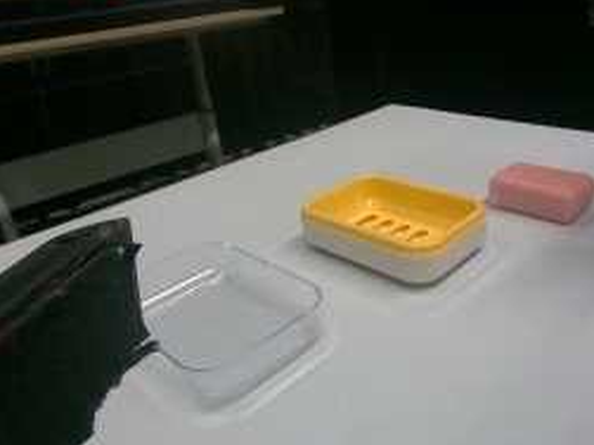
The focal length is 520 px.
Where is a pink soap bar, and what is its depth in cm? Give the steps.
Location: (543, 192)
Edges: (490, 181), (590, 201)
Apparent span = sqrt((590 - 490)^2 + (201 - 181)^2) = 102 px
Real span: about 8.2 cm
Depth = focal length * real span / apparent span = 520 * 8.2 / 102 = 41.8 cm
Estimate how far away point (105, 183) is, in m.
1.930
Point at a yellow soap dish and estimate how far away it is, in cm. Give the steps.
Location: (415, 226)
Edges: (306, 204), (473, 248)
Apparent span = sqrt((473 - 306)^2 + (248 - 204)^2) = 173 px
Real span: about 13.6 cm
Depth = focal length * real span / apparent span = 520 * 13.6 / 173 = 40.9 cm
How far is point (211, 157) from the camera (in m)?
2.059
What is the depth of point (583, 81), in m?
1.060
